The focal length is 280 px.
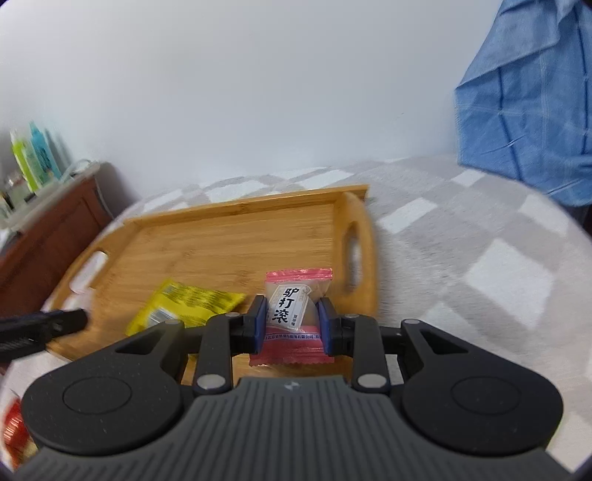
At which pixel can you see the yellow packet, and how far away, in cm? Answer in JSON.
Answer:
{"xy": [185, 309], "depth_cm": 21.1}

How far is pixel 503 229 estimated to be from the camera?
246 millimetres

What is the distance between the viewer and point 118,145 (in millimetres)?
554

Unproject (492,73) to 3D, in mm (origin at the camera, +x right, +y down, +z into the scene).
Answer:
(381, -313, 354)

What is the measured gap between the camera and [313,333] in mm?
129

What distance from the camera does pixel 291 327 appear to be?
0.132 metres

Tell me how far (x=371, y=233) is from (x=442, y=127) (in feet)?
1.329

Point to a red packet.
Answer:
[13,429]

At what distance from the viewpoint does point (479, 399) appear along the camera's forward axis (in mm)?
43

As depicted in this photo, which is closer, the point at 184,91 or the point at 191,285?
the point at 191,285

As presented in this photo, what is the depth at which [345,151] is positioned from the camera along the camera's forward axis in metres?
0.527

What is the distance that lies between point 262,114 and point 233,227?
0.279 meters

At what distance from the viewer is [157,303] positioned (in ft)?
0.718

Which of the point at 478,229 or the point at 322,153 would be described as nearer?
the point at 478,229

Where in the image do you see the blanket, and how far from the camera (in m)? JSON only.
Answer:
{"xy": [481, 259], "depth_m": 0.219}

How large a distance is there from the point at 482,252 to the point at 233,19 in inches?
21.00

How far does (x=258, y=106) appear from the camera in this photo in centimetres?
48.8

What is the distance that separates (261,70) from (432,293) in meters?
0.463

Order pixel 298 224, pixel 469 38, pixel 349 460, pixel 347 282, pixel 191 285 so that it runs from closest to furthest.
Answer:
pixel 349 460
pixel 347 282
pixel 191 285
pixel 298 224
pixel 469 38

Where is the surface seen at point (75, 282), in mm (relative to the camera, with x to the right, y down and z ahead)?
(-290, 62, 279)
